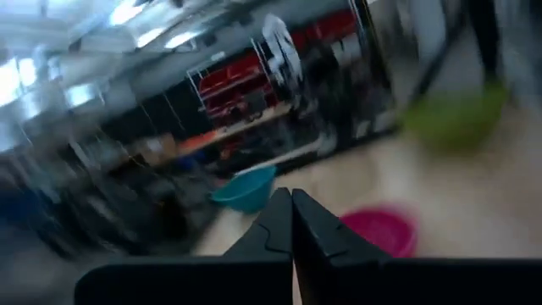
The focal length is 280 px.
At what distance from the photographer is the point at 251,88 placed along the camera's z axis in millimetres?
2916

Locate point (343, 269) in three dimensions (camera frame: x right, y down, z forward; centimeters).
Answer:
(1.4, 2.3, 5.5)

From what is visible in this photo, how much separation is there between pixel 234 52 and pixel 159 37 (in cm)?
78.5

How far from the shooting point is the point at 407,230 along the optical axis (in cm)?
31.6

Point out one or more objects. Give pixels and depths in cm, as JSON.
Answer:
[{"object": "magenta bowl", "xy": [381, 229], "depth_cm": 35.2}]

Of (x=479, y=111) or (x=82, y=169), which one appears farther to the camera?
(x=82, y=169)

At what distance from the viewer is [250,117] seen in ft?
9.69

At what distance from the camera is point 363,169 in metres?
0.62

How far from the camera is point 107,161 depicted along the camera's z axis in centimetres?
296.8

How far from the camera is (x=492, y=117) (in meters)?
0.46

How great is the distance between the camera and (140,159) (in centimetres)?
298.2

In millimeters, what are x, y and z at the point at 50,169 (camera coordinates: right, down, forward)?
(-2408, 158, 2932)

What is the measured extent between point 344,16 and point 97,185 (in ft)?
10.46

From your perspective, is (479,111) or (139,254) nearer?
(479,111)

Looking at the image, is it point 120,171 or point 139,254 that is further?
point 120,171

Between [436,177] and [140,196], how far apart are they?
10.245 ft

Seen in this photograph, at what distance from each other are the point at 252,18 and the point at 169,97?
1.21m

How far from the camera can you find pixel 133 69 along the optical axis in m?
2.88
